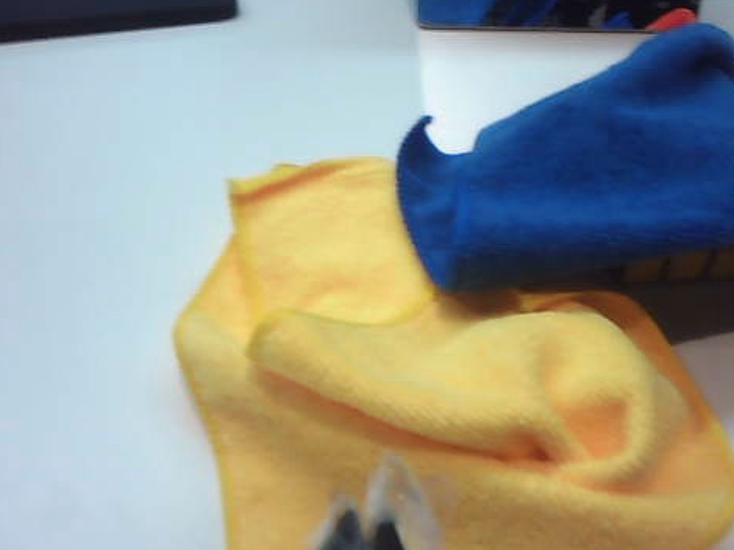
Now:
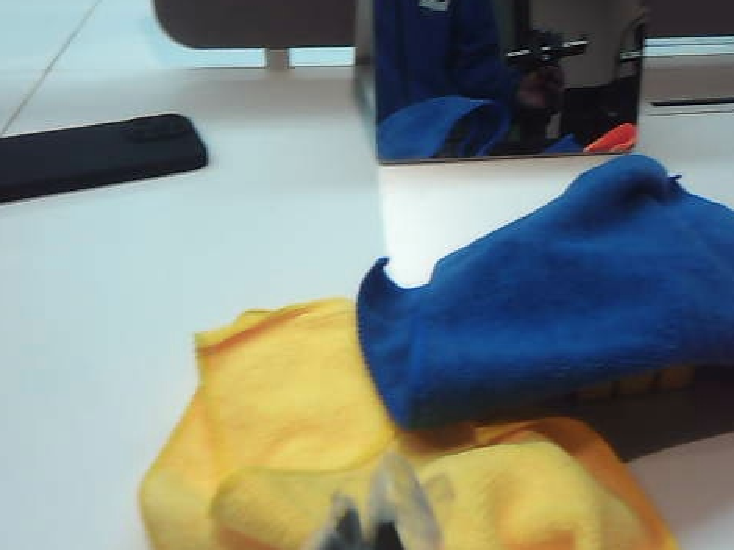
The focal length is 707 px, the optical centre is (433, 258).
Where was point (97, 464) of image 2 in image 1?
[126, 306]
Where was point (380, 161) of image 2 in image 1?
[420, 25]
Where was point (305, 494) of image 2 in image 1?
[345, 342]
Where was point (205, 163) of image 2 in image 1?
[235, 13]
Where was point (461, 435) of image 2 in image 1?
[506, 300]
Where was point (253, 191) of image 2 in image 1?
[286, 47]
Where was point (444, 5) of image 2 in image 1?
out of view
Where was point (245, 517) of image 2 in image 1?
[284, 360]
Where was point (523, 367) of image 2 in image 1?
[578, 234]
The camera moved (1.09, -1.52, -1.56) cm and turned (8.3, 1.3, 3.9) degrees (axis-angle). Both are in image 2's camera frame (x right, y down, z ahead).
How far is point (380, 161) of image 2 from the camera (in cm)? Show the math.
Match in image 1: (420, 25)
Lens distortion: small
Without the rotation = (420, 25) rotated by (-8.3, -1.3, -3.9) degrees = (393, 136)
Shift in y = 136 - 161 = -25 px
Pixels from centre = 136 - 258 = -122 px
Depth = (focal length * move down - pixels from centre * move ahead) / shift = (707 * (-1.52) - (-122) * (-1.56)) / (-25) = (-1074.64 - 190.32) / (-25) = -1264.96 / (-25) = 50.6 cm
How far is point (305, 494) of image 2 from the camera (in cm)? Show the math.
Match in image 1: (345, 342)
Lens distortion: small
Without the rotation = (345, 342) rotated by (-8.3, -1.3, -3.9) degrees = (336, 455)
Shift in y = 455 - 494 = -39 px
Pixels from centre = 455 - 258 = 197 px
Depth = (focal length * move down - pixels from centre * move ahead) / shift = (707 * (-1.52) - 197 * (-1.56)) / (-39) = (-1074.64 - (-307.32)) / (-39) = -767.32 / (-39) = 19.7 cm
